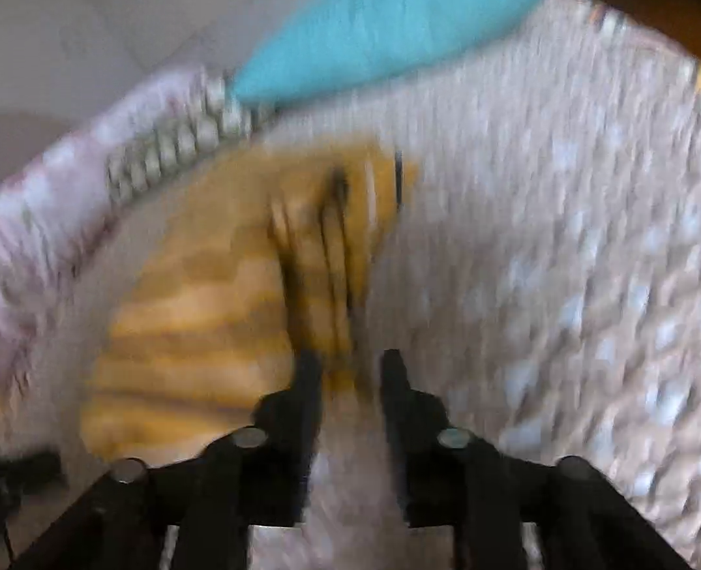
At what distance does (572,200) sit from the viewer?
0.634 feet

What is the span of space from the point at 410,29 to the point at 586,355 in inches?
15.32

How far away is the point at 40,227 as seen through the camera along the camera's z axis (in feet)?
1.90

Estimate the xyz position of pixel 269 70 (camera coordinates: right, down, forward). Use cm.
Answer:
(-10.3, -27.0, 44.8)

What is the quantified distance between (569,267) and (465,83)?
0.869 feet

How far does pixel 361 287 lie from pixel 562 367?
123 millimetres

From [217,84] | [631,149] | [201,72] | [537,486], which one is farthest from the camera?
[201,72]

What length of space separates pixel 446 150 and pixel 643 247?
0.17 m

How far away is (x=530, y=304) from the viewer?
170mm

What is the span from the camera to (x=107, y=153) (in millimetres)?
719

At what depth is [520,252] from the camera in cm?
19.1

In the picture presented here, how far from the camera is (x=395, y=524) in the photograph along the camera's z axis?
13.7 cm

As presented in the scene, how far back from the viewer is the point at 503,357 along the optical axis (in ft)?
0.53

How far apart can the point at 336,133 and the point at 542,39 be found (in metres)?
0.26

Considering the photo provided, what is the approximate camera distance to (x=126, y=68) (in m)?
1.88

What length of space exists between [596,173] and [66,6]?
263.2cm

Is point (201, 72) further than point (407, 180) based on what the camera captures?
Yes

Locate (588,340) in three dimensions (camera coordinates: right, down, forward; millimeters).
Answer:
(98, 25, 144)

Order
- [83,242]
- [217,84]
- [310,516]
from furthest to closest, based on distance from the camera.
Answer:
[83,242]
[217,84]
[310,516]

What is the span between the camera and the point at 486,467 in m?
0.07

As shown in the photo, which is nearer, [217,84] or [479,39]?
[479,39]

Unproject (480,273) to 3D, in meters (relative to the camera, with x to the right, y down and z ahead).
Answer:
(0.066, -0.005, 0.197)
